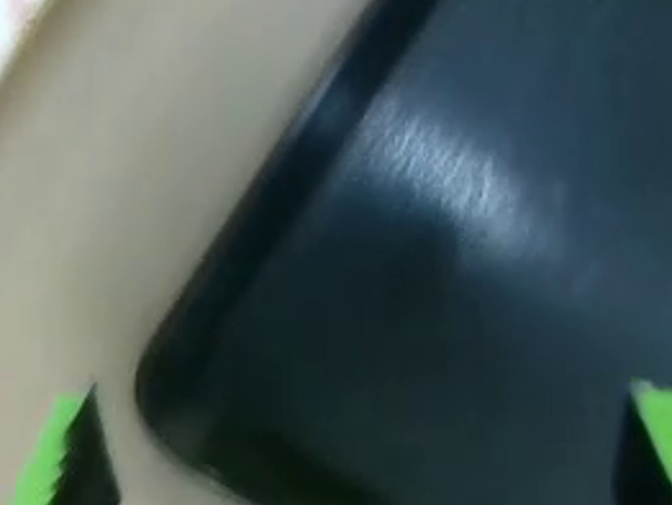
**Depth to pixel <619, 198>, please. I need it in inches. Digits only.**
12

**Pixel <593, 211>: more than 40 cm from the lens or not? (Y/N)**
N.

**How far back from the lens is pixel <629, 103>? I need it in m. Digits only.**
0.30

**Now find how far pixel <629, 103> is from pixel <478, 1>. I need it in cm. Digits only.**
6

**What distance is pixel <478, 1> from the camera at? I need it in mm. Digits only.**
292

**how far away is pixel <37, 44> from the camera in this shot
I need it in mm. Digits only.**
298

